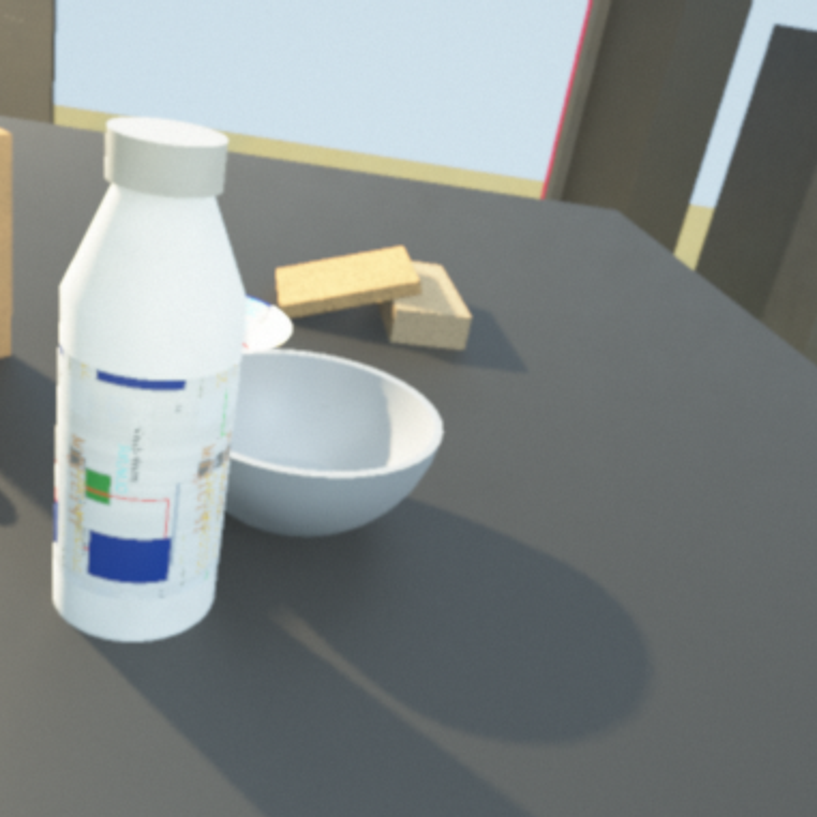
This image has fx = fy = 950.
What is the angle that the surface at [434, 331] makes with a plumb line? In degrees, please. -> 0
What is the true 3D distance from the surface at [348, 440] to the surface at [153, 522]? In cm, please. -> 13.6
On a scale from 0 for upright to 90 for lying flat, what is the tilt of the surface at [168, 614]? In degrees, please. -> 0
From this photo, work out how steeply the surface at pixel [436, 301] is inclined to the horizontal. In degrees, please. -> 0
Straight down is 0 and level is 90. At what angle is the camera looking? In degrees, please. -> 65
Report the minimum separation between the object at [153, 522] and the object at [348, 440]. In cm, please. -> 0.4
